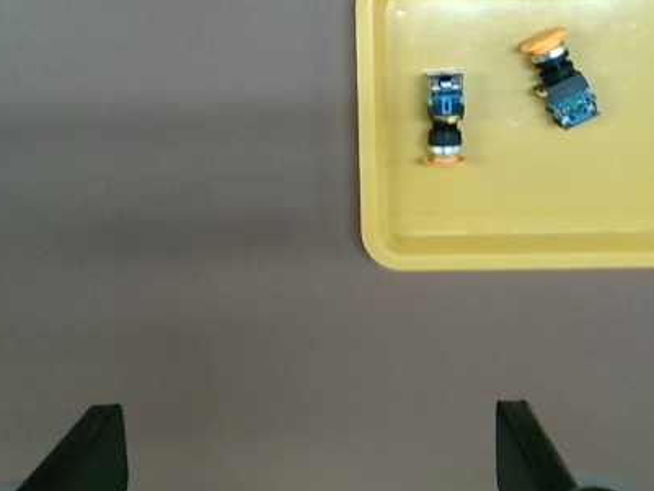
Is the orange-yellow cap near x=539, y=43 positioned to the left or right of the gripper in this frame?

right

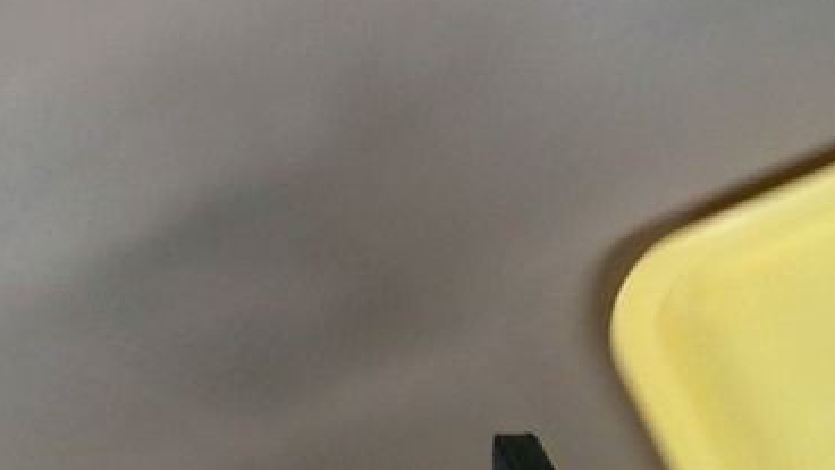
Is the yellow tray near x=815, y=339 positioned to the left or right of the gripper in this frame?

right

